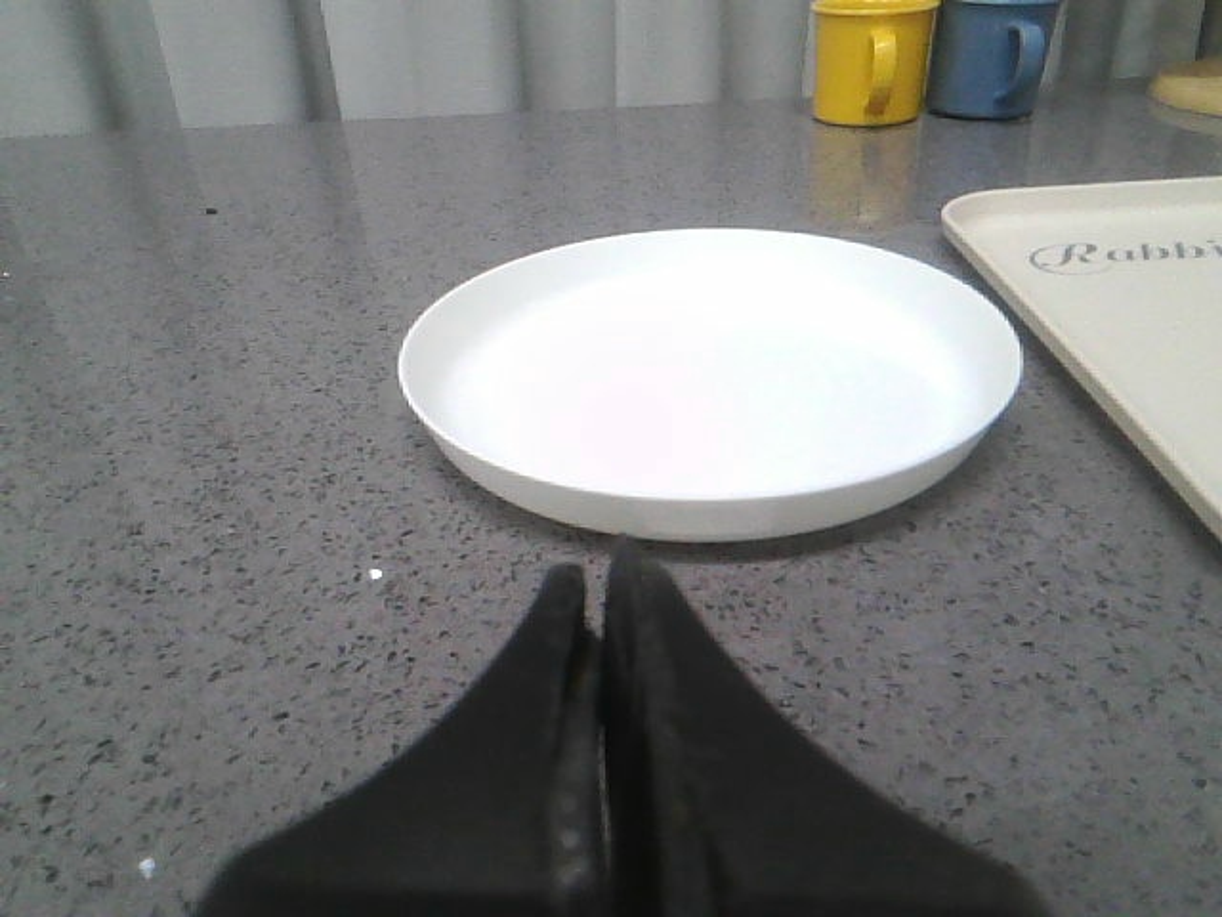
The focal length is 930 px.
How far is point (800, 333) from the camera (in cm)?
32.9
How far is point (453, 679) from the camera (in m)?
0.195
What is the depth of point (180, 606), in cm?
22.1
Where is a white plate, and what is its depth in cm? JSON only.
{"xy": [711, 375], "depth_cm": 30.6}
